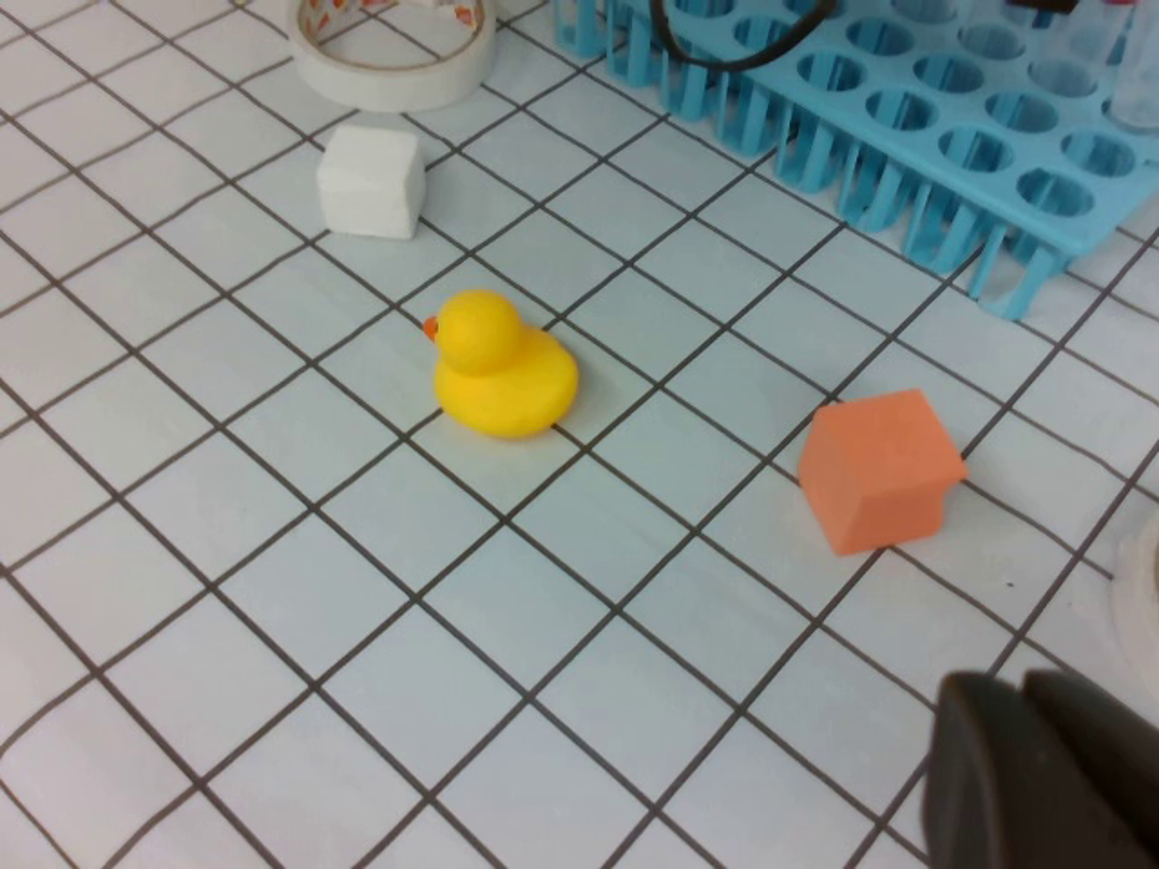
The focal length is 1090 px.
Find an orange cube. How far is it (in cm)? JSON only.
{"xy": [879, 469], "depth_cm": 33.3}
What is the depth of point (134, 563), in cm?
34.3
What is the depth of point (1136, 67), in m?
0.409
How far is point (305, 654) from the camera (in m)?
0.327
